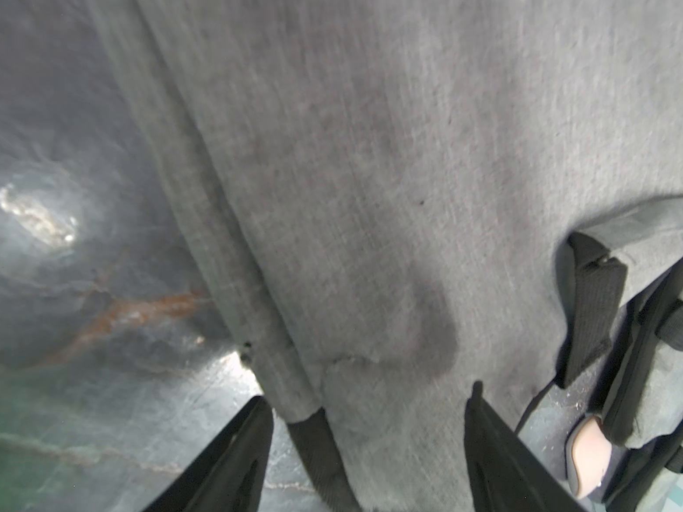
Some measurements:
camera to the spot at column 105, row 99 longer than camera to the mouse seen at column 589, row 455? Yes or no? No
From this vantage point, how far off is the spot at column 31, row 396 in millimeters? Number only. 92
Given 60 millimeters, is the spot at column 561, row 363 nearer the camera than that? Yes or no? No
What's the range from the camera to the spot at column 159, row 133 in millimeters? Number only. 83
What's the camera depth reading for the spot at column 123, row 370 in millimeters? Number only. 99
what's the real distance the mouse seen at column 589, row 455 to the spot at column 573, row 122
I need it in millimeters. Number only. 342
